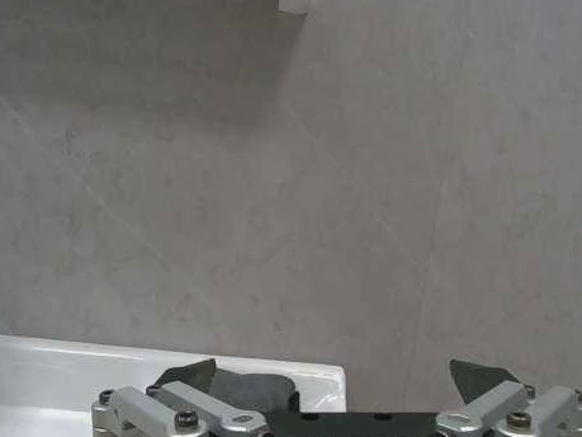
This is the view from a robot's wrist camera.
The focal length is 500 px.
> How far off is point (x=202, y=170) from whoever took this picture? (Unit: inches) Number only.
20.2
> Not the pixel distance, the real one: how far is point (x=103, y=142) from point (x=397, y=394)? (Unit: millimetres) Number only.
422
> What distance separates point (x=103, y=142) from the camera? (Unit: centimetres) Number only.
50.6
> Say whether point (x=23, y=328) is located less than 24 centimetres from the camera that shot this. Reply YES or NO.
NO
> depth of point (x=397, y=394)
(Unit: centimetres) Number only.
55.6
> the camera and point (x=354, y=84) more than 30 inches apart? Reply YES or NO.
NO
